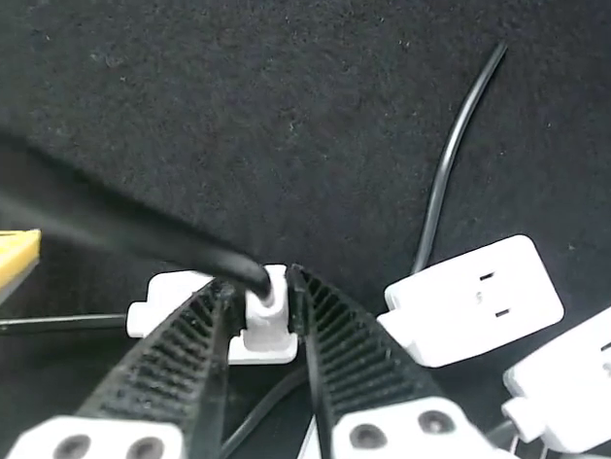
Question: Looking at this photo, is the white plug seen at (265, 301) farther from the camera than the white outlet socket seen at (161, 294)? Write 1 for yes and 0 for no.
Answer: 0

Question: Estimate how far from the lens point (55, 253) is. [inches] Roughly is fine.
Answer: 6 in, roughly.

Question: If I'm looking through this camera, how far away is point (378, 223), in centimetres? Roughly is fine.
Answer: Roughly 16 cm from the viewpoint.

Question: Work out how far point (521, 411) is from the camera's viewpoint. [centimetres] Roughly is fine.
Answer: Estimated at 13 cm.

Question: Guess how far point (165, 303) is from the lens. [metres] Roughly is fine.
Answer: Maybe 0.14 m.

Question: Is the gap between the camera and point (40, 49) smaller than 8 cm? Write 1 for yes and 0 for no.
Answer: 0

